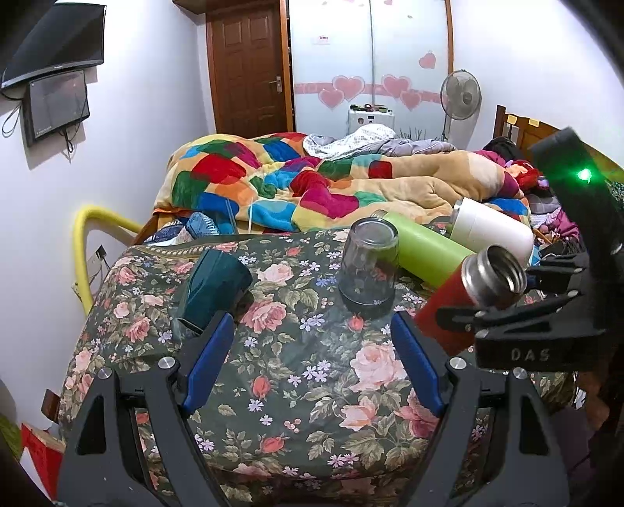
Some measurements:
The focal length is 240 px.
<question>Roughly how far is the floral cloth at 304,390 from the dark green cup at 213,289 in the actual scene? Answer in a sentence.</question>
<answer>The Euclidean distance from the floral cloth at 304,390 to the dark green cup at 213,289 measures 14.3 cm.</answer>
<question>Is the dark green cup at 213,289 further away from the camera than the red flask at 460,296?</question>
<answer>Yep</answer>
<question>camera to the colourful blanket at 296,179 distance pls
Answer in a sentence.</question>
<answer>The colourful blanket at 296,179 has a depth from the camera of 74.0 cm.</answer>
<question>Looking at this photo, is the floral cloth at 304,390 farther from the camera than the surface at 493,281?</question>
<answer>Yep</answer>
